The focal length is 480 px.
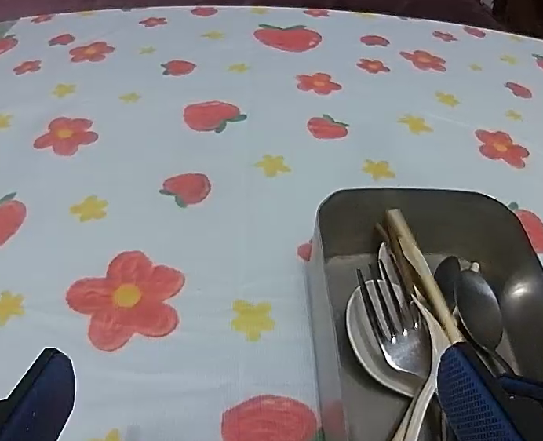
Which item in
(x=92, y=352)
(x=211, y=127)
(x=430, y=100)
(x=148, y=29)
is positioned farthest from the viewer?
(x=148, y=29)

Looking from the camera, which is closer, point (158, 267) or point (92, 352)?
point (92, 352)

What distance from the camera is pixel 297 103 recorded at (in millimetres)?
432

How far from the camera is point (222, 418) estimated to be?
22.1 cm

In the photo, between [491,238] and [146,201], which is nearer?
[491,238]

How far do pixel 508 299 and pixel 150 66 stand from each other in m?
0.40

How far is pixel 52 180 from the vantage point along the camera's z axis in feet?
1.11

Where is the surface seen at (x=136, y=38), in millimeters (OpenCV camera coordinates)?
(-160, -217, 529)

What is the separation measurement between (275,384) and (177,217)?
135mm

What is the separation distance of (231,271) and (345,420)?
135 millimetres

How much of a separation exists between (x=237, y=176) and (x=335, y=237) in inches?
4.16

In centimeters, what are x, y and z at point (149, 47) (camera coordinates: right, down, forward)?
(-13.7, -19.6, 50.9)

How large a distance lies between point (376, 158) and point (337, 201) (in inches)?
5.14

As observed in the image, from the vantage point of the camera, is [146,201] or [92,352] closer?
[92,352]

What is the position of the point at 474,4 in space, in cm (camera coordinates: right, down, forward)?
(51.1, -53.9, 104.6)

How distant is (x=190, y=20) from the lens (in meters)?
0.57

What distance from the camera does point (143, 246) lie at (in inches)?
11.71

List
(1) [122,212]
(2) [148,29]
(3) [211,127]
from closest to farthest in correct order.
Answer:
(1) [122,212] < (3) [211,127] < (2) [148,29]

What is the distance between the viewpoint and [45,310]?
257mm

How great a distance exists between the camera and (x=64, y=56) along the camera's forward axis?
1.624 ft

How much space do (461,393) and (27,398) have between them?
0.10m

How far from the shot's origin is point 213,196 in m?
0.34

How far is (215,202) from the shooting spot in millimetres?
330
